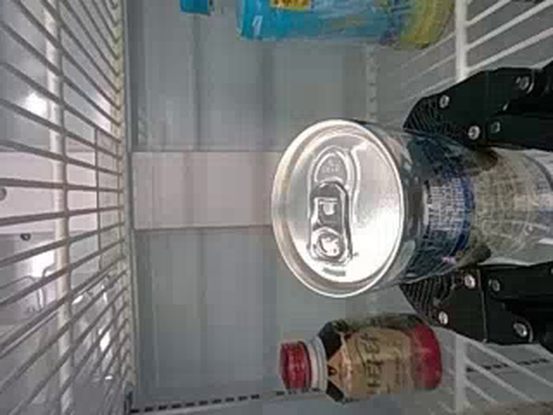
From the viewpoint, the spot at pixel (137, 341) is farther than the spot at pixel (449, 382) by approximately 0.116 m.
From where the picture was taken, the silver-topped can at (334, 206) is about 0.115 m away.
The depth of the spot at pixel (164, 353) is 0.428 m.
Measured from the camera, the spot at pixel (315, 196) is 0.121 m away.
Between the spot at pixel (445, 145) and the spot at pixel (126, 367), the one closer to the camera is the spot at pixel (445, 145).
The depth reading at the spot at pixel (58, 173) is 0.227 m.
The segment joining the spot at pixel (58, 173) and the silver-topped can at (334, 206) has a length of 0.188 m.
